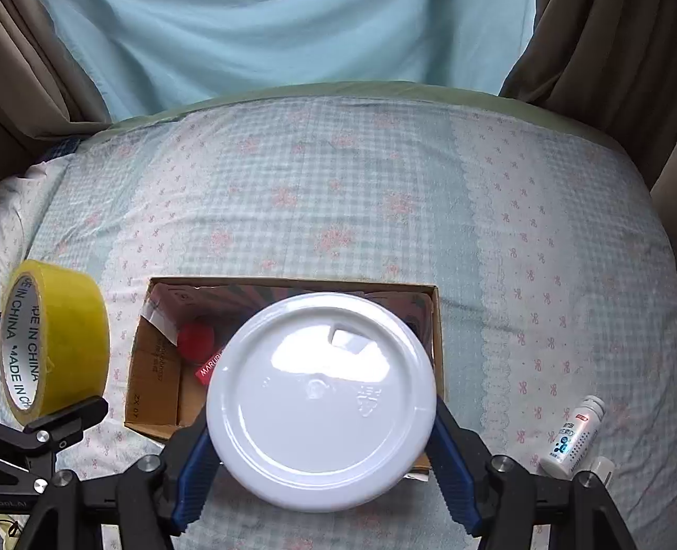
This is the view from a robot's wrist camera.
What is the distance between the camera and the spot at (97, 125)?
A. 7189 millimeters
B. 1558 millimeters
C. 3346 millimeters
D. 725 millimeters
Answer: D
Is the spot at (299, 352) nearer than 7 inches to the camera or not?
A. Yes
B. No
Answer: A
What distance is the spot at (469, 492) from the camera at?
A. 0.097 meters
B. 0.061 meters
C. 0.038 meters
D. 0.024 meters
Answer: B
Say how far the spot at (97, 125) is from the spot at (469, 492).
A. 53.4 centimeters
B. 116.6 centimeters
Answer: B
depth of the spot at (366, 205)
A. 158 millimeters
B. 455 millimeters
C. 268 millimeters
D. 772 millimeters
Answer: B
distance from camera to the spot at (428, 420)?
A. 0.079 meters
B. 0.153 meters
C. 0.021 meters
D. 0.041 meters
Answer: A
